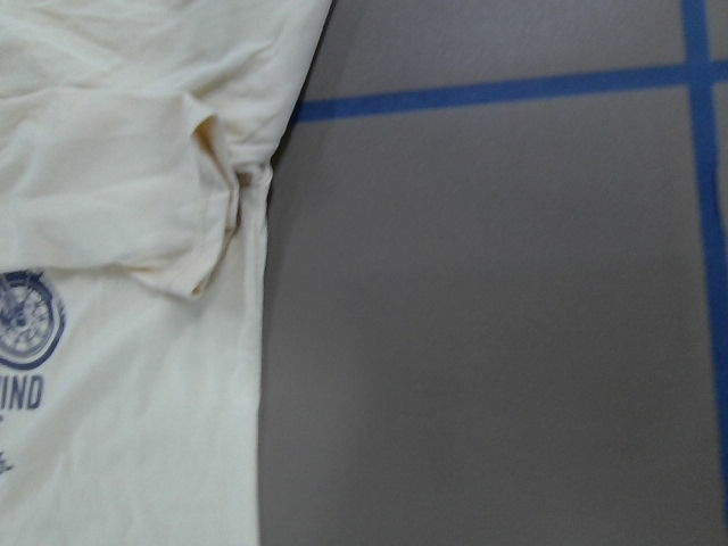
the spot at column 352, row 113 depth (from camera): 24.8 cm
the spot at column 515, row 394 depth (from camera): 23.3 cm
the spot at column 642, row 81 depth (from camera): 23.0 cm
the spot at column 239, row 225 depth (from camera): 24.7 cm
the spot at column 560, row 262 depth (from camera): 23.2 cm
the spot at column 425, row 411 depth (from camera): 23.8 cm
